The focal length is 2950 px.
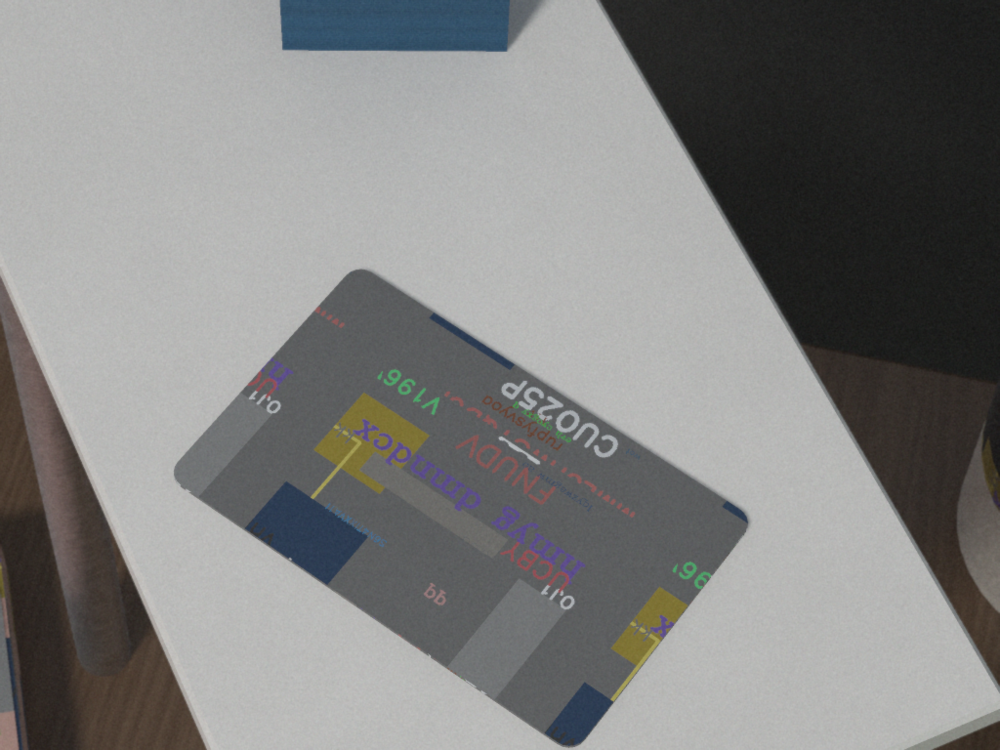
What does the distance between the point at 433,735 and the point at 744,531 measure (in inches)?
2.56

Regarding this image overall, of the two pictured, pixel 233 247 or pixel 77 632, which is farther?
pixel 77 632

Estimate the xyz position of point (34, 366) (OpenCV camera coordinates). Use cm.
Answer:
(-10.1, -0.2, 63.7)

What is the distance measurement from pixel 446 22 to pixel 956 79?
0.665m

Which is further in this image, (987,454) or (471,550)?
(987,454)

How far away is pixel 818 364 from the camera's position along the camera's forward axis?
83.2cm

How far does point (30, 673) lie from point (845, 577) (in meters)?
0.333

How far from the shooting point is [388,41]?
0.552m

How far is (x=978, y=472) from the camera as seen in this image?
0.778m

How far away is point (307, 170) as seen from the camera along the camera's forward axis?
1.773 ft

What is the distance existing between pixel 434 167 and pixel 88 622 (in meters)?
0.248

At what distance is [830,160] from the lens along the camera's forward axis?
1.247m

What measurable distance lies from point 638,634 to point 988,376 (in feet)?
2.935

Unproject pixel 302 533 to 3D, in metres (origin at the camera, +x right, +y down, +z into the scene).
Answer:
(-0.034, 0.027, 0.502)

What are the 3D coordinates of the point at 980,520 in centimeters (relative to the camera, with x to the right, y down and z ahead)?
(12.7, 3.9, 78.0)

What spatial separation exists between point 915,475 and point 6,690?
25.5cm

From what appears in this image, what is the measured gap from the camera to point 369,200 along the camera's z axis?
53.8 cm

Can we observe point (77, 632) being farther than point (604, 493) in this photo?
Yes

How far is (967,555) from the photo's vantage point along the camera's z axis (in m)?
0.799

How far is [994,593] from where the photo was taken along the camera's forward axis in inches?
31.11

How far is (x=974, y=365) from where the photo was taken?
53.53 inches
